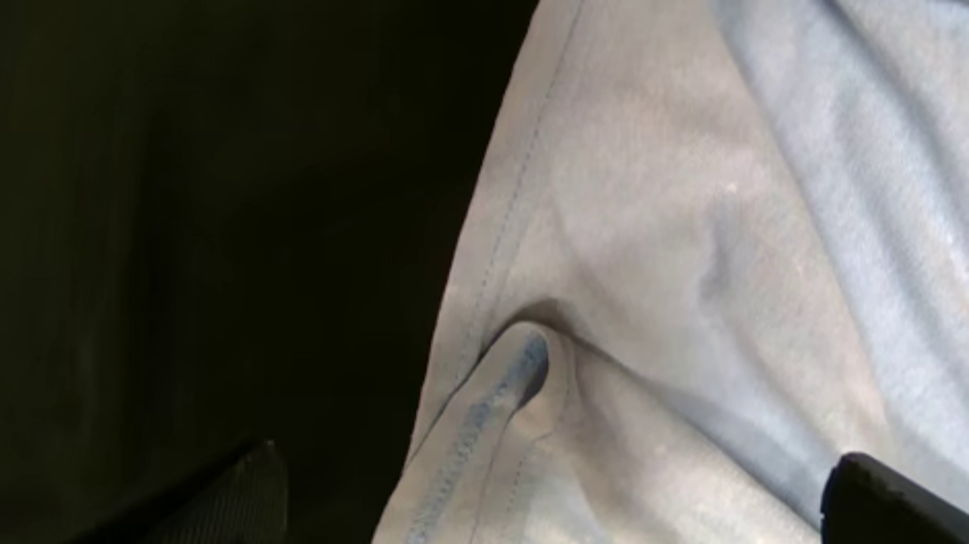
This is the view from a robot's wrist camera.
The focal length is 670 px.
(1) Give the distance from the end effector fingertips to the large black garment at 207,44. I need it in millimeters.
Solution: 143
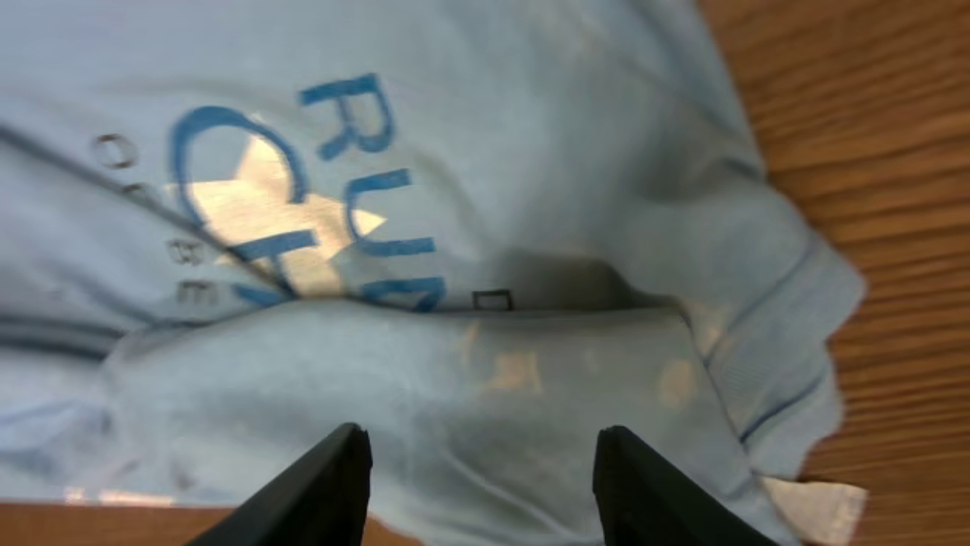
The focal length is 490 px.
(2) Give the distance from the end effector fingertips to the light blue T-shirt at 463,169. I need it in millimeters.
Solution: 103
